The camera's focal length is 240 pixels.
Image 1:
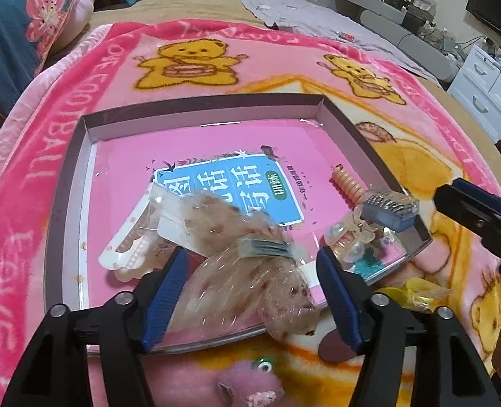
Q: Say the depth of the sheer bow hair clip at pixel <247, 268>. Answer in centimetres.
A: About 13.5 centimetres
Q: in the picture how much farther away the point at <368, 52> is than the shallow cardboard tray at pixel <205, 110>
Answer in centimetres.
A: About 36.0 centimetres
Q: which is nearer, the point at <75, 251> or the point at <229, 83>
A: The point at <75, 251>
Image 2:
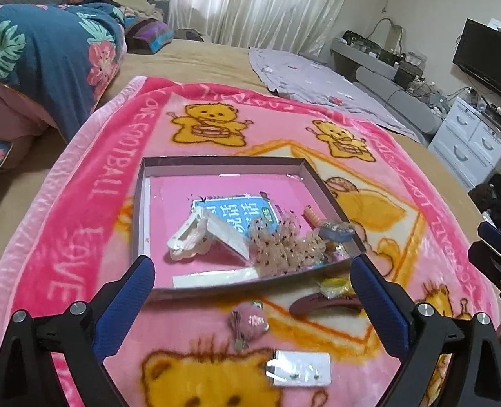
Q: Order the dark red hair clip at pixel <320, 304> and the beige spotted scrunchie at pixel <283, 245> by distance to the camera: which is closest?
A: The dark red hair clip
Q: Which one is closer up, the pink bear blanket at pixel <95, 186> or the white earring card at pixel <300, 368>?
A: The white earring card
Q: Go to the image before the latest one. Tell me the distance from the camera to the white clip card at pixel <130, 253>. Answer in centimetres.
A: About 14.3 centimetres
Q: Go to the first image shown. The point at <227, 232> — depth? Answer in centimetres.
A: About 14.7 centimetres
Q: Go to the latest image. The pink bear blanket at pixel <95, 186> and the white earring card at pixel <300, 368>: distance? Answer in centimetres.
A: About 38.9 centimetres
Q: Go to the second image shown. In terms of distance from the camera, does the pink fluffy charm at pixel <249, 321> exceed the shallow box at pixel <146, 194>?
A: No
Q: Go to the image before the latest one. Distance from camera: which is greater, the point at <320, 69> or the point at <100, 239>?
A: The point at <320, 69>
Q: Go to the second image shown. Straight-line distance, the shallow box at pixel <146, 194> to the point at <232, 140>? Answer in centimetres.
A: About 23.8 centimetres
